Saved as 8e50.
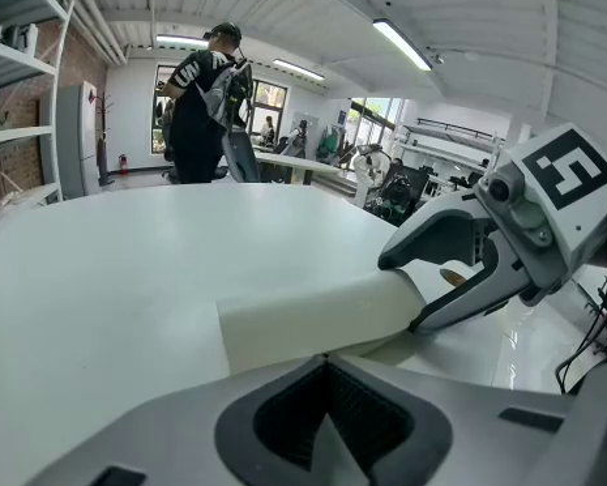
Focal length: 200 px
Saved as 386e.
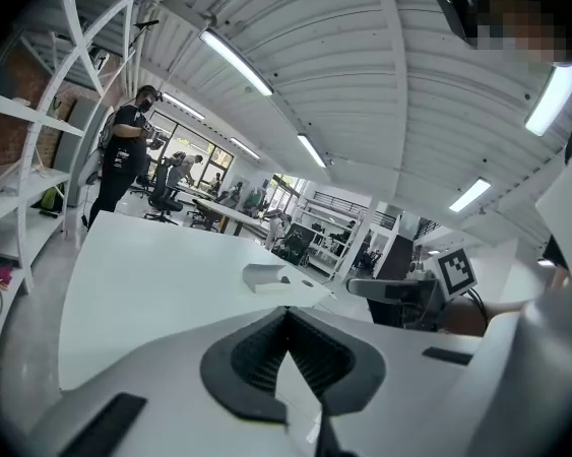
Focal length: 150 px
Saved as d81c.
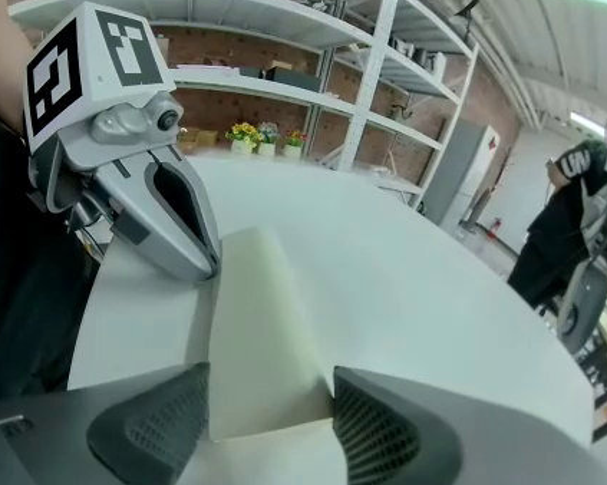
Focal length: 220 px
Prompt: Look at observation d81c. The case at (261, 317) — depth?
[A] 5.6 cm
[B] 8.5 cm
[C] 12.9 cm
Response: [C]

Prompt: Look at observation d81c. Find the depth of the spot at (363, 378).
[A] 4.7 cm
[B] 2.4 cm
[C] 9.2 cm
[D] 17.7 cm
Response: [C]

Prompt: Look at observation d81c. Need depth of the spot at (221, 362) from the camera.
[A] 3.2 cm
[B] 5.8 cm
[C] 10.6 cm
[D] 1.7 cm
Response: [C]

